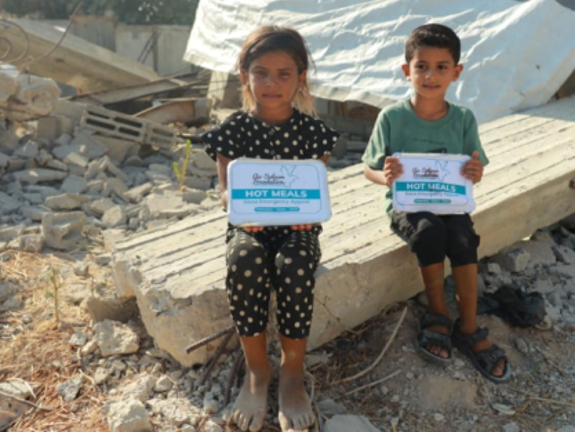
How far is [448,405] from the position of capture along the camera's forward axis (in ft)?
7.52

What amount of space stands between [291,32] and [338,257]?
3.00 feet

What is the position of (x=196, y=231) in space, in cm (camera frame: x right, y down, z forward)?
(-40, 6, 272)

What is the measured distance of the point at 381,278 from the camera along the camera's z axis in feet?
8.30

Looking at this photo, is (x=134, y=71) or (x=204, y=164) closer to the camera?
(x=204, y=164)

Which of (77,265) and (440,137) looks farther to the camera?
(77,265)

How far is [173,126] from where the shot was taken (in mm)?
7368

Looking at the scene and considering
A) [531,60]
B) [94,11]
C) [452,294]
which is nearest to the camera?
[452,294]

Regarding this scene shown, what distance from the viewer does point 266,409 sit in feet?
7.01

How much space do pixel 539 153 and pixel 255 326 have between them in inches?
90.9

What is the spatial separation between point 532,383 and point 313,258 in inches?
44.9

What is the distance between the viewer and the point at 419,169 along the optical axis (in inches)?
88.7

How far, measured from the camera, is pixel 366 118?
6.16 metres

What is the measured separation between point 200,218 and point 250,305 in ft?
3.00

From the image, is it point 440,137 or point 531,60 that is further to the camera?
point 531,60

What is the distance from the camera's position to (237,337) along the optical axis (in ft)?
7.74

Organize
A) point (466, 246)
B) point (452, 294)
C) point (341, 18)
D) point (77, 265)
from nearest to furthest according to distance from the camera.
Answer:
point (466, 246)
point (452, 294)
point (77, 265)
point (341, 18)

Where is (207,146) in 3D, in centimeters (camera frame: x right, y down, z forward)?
(-29, -26, 224)

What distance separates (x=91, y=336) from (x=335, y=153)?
3672mm

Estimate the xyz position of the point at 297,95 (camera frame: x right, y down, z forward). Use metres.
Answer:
(0.04, -0.47, 2.31)

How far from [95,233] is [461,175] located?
2.85 metres

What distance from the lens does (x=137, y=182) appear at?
220 inches

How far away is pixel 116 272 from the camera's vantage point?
2536mm
